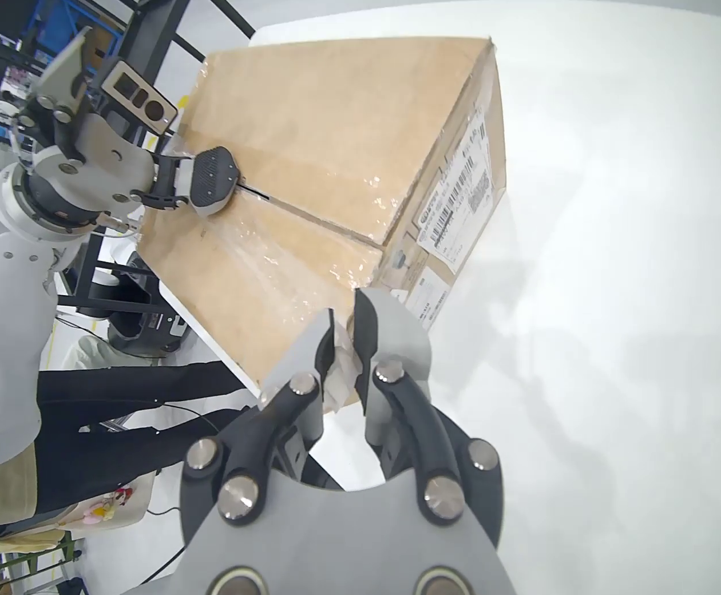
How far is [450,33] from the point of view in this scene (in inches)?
12.41

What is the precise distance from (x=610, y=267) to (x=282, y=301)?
27.0 cm

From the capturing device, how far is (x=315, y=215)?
177mm

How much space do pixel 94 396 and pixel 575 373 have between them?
103.2 centimetres

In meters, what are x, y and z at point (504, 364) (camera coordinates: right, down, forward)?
(0.137, 0.065, 0.261)

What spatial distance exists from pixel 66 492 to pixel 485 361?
38.07 inches

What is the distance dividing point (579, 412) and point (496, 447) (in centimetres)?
7.8

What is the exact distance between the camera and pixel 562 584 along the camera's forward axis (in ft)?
0.72

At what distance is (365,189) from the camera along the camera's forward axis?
0.16m

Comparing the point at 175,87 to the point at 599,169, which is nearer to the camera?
the point at 599,169

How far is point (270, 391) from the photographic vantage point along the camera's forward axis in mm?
83

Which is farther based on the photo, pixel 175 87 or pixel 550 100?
pixel 175 87

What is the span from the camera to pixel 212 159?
0.23 metres

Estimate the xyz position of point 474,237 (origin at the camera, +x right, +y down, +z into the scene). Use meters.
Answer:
(0.111, -0.056, 0.267)

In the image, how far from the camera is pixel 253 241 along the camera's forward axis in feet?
0.68

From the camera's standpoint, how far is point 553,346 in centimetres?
24.3

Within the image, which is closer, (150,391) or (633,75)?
(633,75)

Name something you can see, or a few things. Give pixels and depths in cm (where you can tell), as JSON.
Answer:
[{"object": "tape", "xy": [340, 365]}, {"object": "printed label", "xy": [461, 188], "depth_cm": 18.7}]
